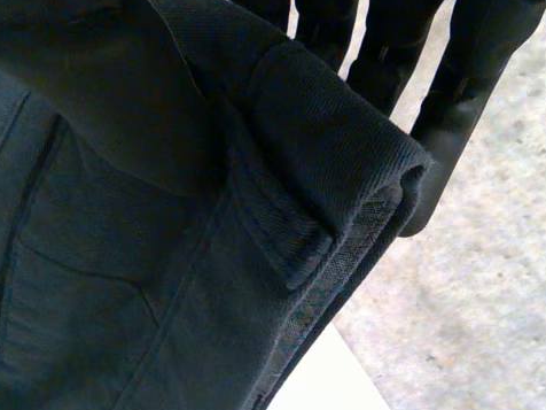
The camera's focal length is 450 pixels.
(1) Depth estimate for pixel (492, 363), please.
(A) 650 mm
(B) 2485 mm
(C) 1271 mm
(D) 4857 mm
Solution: A
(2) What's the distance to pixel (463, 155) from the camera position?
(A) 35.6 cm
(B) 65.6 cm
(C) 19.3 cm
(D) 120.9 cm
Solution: B
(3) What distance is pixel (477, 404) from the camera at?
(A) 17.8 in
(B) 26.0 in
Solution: B
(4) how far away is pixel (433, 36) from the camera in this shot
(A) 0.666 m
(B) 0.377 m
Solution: A
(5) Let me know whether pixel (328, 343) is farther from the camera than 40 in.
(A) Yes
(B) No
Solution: B
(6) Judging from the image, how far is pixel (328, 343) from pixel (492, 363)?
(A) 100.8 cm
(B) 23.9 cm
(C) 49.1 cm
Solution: B
